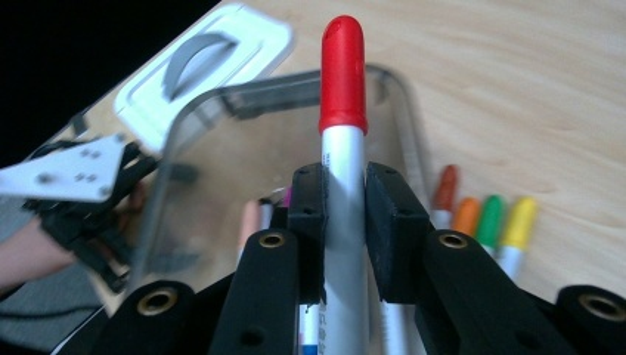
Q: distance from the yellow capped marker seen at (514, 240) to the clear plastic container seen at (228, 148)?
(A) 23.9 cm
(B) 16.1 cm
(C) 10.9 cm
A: (A) 23.9 cm
